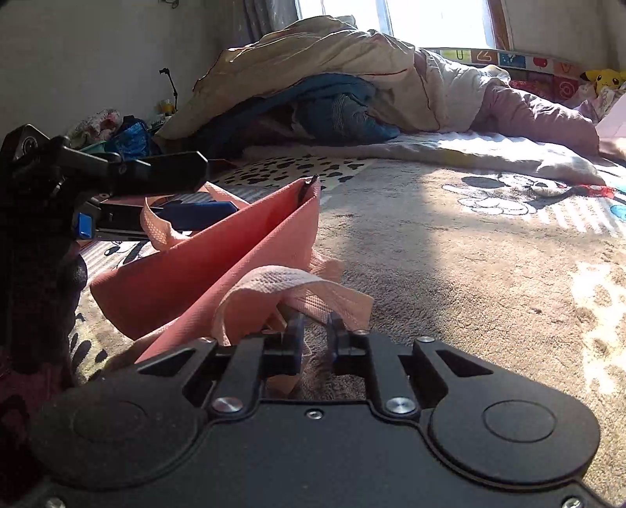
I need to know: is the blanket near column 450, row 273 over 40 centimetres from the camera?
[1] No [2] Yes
1
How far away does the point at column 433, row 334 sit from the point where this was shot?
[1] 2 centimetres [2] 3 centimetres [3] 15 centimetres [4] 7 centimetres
3
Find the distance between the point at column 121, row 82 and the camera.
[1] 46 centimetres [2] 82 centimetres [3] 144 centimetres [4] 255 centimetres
3
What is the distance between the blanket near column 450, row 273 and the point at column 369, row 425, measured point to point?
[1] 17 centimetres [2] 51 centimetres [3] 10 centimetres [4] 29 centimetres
1
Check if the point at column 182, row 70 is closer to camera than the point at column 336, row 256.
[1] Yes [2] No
2
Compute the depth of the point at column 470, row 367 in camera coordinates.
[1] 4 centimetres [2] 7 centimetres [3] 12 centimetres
2
